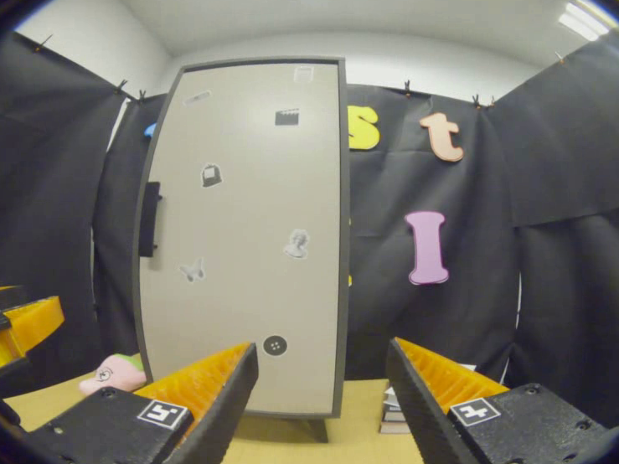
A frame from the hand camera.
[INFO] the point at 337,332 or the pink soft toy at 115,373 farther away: pink soft toy at 115,373
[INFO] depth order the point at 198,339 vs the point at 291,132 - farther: point at 291,132
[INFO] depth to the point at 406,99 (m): 1.142
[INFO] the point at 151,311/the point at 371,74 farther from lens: point at 371,74
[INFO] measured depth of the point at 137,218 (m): 0.403
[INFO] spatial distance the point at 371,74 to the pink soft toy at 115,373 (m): 1.817
